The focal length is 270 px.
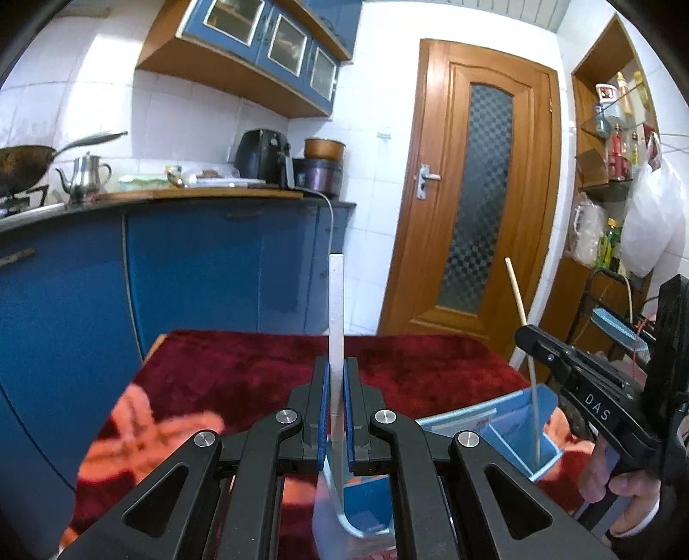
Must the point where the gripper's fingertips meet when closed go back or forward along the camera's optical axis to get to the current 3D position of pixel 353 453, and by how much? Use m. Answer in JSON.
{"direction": "back", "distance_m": 0.068}

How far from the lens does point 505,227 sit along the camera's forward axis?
1.16 m

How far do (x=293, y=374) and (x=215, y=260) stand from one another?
48.7 cm

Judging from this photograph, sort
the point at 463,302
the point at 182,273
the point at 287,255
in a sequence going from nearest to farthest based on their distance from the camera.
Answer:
1. the point at 182,273
2. the point at 287,255
3. the point at 463,302

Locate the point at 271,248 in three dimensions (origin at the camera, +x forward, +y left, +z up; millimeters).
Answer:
(896, 235, 162)

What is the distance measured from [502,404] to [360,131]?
1554mm

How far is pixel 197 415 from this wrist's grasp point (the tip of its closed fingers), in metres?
0.19

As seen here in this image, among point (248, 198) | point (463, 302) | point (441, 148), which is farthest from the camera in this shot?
point (463, 302)

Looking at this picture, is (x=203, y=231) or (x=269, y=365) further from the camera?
(x=203, y=231)

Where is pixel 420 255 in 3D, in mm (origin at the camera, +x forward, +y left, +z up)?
(1334, -426, 204)

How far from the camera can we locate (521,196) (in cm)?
108.1

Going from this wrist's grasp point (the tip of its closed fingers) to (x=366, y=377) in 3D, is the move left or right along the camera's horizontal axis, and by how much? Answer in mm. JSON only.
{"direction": "right", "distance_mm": 36}

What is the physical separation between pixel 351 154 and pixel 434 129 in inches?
19.95

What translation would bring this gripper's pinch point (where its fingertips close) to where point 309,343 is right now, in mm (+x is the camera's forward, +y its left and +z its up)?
(258, 43, -37)

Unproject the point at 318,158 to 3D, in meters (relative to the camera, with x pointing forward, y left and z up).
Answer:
(1.241, 0.107, 0.700)

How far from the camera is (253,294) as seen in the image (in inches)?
34.48

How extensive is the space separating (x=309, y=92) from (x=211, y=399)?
1.40 metres

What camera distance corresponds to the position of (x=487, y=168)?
109.9cm

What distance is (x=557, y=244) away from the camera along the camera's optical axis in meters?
1.06

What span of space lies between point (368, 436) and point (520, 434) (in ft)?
0.68

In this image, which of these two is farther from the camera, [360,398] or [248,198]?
[248,198]

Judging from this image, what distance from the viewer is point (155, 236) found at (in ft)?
1.53

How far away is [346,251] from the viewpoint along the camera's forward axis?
157.3cm

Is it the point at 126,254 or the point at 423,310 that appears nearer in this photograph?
the point at 126,254

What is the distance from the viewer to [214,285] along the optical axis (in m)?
0.69

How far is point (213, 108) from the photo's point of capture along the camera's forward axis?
0.92 metres

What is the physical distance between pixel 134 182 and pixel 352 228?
1.17 metres
